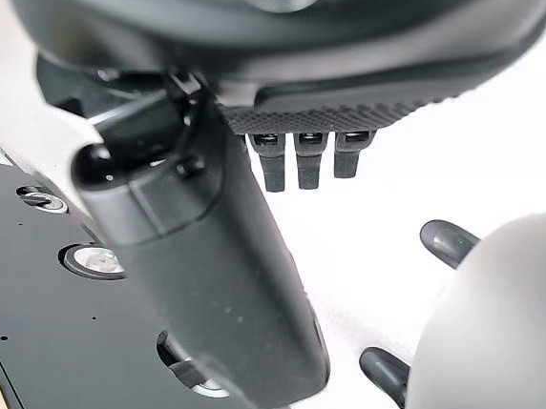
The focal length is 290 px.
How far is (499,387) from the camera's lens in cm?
11.4

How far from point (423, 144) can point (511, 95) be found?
0.151 metres

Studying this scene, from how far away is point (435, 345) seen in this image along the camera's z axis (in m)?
0.139

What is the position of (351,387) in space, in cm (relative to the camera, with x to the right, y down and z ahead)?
(15.7, 36.7, 55.4)

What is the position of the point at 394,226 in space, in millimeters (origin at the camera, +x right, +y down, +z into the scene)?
(237, 43, 557)

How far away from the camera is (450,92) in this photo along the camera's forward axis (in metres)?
0.062

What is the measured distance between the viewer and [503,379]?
0.375 ft

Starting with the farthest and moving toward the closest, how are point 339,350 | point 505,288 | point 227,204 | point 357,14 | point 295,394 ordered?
point 339,350, point 505,288, point 295,394, point 227,204, point 357,14

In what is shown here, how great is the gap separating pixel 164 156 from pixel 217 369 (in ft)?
0.215

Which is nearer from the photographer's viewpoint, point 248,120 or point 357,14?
point 357,14

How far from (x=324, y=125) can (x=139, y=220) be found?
2.15 inches

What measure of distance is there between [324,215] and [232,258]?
1.871 ft

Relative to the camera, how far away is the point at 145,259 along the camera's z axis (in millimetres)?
65

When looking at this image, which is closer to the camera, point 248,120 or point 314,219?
point 248,120

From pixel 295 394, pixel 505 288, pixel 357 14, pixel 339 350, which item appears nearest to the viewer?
pixel 357 14

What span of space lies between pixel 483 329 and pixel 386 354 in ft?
1.580

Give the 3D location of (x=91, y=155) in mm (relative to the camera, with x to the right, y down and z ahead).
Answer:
(-39, -10, 62)

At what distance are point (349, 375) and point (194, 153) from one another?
0.634 m

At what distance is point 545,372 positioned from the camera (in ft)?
0.359

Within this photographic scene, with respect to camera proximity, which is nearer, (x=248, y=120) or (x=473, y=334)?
(x=248, y=120)

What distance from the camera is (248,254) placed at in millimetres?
74

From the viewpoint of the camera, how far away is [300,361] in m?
0.096

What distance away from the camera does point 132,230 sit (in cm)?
6.1
